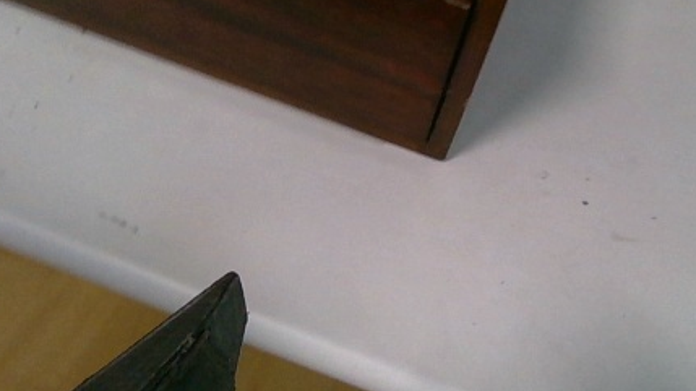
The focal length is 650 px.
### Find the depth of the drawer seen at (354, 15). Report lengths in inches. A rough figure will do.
12

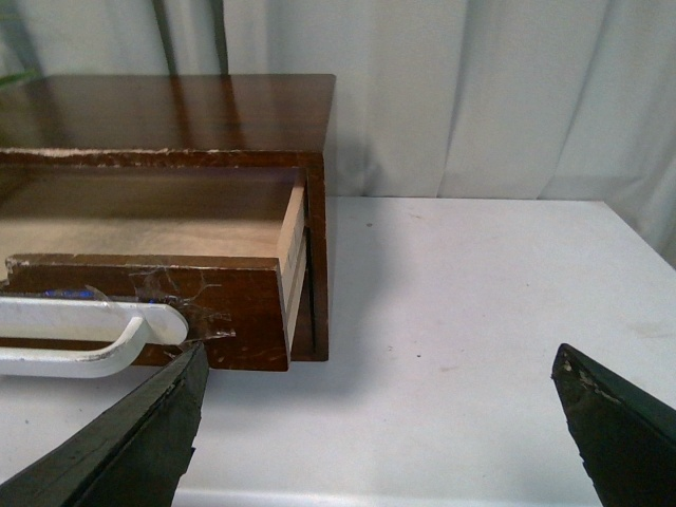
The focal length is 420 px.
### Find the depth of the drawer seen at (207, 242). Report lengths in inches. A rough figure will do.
13

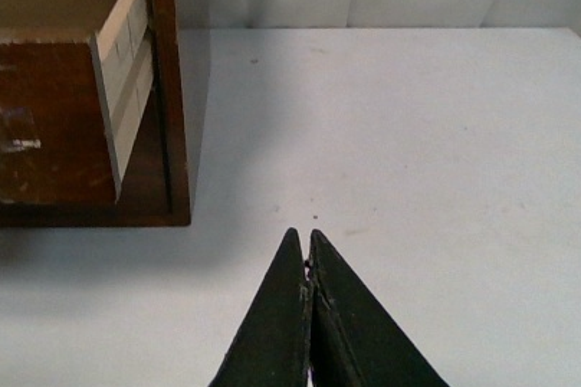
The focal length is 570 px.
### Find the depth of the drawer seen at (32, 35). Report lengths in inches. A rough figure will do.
8

